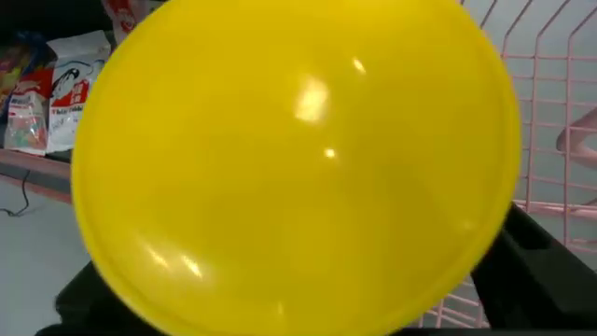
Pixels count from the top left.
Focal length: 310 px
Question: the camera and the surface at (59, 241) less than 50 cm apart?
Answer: no

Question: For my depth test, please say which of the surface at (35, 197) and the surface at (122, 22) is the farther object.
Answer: the surface at (35, 197)

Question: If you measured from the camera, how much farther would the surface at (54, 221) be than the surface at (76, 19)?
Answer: 52.2 cm

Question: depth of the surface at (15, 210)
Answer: 126.2 cm

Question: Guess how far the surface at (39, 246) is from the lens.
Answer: 114.6 cm

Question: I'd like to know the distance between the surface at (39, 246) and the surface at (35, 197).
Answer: 21.9 cm

